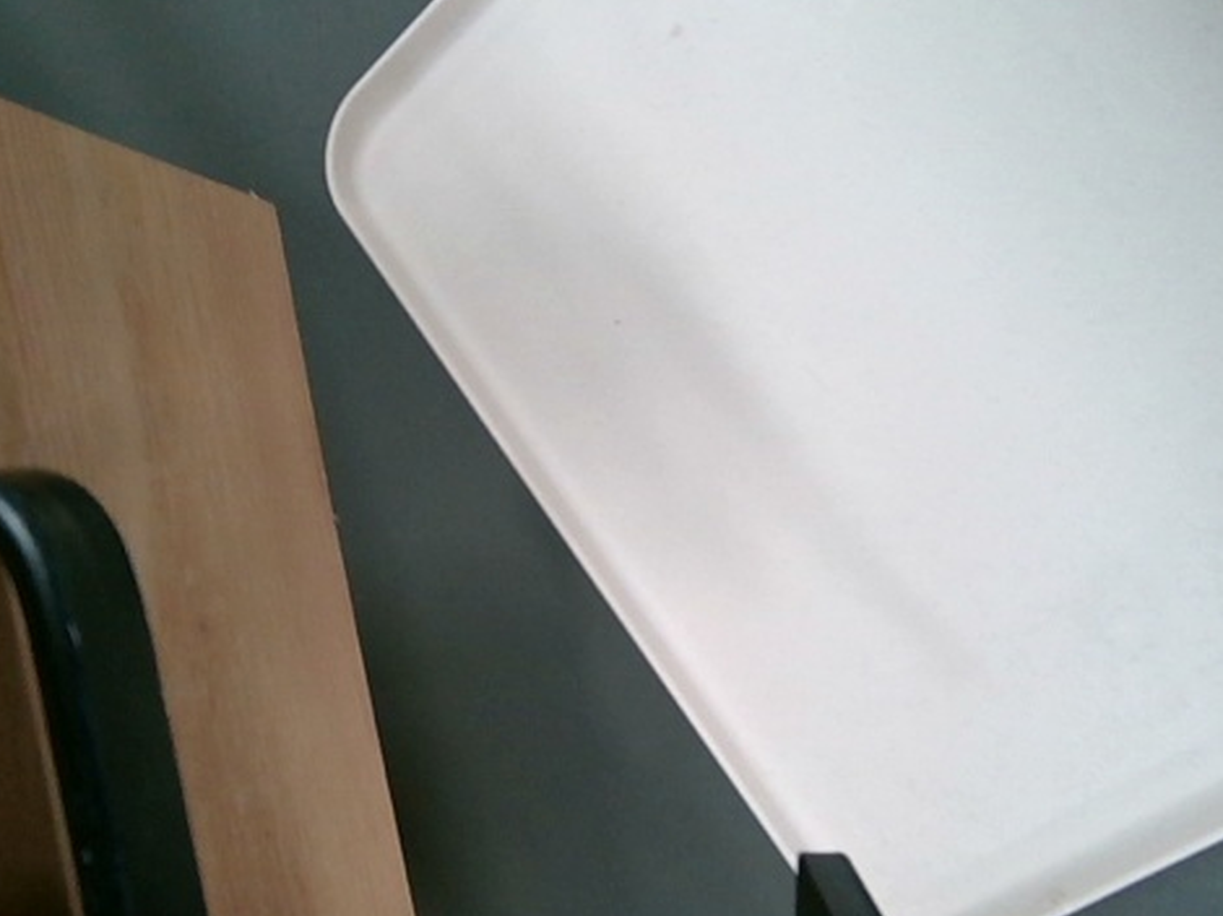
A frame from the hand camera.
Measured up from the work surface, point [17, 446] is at 23.3 centimeters.
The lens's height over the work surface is 35.5 centimeters.
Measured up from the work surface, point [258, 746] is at 20.0 centimeters.
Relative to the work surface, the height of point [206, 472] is 19.3 centimeters.
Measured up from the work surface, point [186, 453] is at 19.6 centimeters.
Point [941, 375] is 0.0 centimeters above the work surface.
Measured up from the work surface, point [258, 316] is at 16.4 centimeters.
